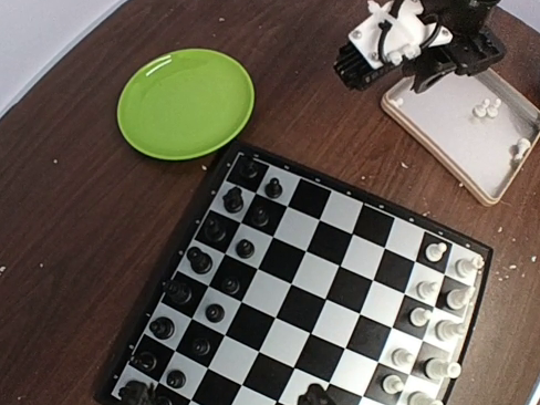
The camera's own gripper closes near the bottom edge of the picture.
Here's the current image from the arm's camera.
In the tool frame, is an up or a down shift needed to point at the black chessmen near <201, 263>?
down
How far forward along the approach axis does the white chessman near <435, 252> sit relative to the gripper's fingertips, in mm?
191
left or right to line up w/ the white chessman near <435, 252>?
right
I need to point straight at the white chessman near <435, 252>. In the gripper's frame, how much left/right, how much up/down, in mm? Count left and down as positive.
(-186, 70)
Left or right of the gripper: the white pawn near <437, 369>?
right
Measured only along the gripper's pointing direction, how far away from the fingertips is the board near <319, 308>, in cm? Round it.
18
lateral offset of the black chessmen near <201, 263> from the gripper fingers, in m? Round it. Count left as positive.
0.02
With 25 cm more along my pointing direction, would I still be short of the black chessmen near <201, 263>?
No.
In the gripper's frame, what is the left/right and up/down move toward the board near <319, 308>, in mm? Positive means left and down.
(-78, 111)
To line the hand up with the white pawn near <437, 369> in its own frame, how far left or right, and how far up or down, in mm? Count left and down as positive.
(-178, 142)
